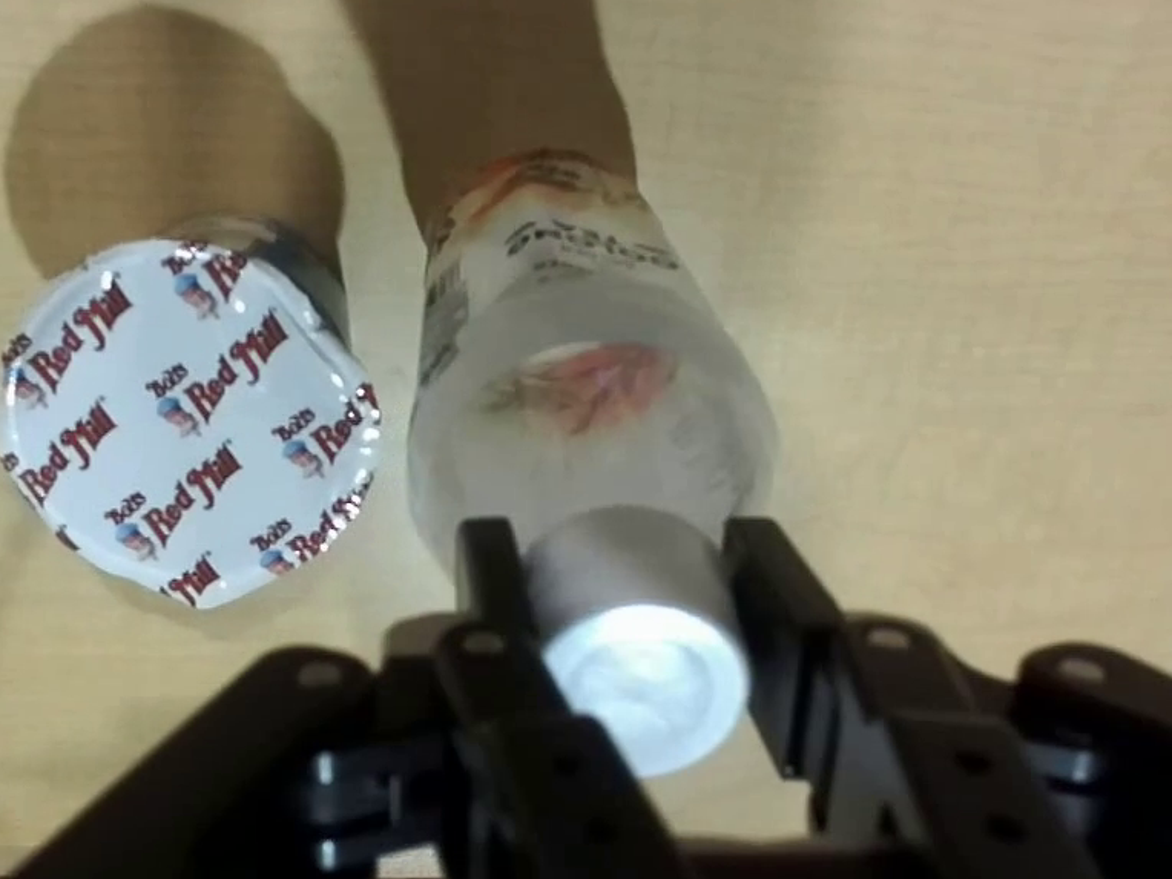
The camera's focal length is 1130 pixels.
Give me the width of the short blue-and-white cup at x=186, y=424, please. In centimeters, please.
9.5 centimeters

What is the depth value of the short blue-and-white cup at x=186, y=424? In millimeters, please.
285 millimeters

